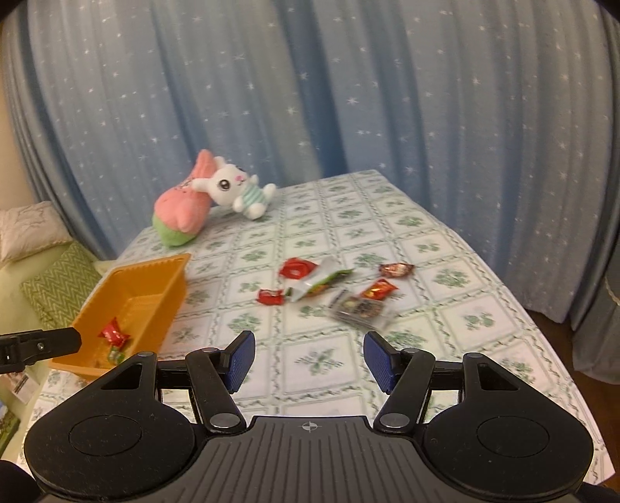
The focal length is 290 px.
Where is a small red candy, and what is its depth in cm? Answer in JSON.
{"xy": [270, 297], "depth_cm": 41.6}
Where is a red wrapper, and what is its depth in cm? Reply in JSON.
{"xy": [379, 290], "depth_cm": 37.3}
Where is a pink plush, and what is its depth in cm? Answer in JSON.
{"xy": [181, 210], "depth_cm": 59.5}
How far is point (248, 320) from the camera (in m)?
0.405
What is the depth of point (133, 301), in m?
0.512
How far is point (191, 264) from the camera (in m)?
0.577
